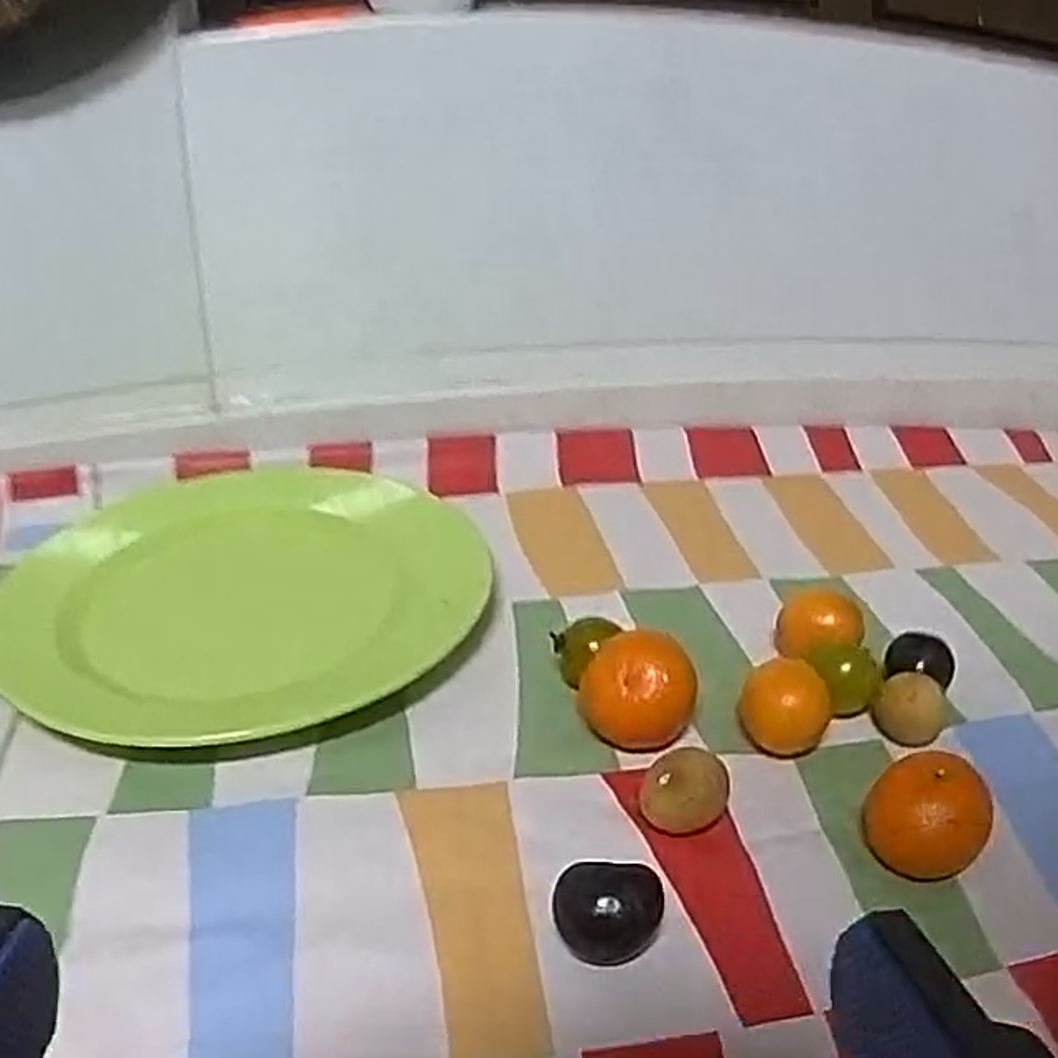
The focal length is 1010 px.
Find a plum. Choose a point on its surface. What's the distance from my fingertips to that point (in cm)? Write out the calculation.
Where the fingertips would meet: pixel (441, 902), depth ≈ 13.1 cm
Plum: pixel (608, 913), depth ≈ 26.3 cm
Forward = object depth - fingertip depth = 26.3 - 13.1 = 13.2 cm
Right of the fingertips ≈ 4.5 cm
Down from the fingertips ≈ 3.9 cm
Total distance = sqrt(forward^2 + right^2 + down^2) = sqrt(13.2^2 + 4.5^2 + 3.9^2) = 14.5 cm
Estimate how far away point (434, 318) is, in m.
0.53
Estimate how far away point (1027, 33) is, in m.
0.51
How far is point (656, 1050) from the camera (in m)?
0.24
